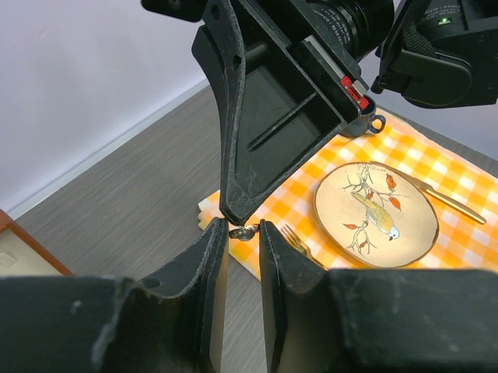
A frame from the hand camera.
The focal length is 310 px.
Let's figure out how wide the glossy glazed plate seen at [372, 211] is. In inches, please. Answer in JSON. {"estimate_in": 7.7}
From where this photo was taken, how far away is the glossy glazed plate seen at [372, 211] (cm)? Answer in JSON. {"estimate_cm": 51.0}
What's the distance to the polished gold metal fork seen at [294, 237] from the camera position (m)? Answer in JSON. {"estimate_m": 0.481}
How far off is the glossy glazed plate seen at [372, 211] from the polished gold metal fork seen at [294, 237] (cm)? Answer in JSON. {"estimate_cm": 14.3}
